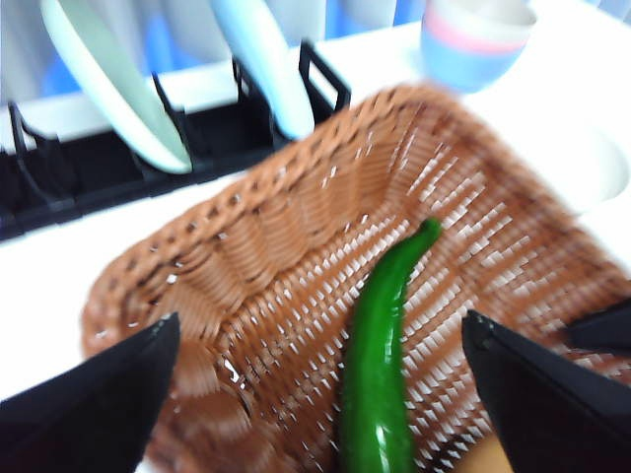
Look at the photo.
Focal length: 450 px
To reach the cucumber near (380,366), how far do I go left or right, up or down, forward or back? [millimeters]
right: 32 millimetres, down: 84 millimetres and forward: 95 millimetres
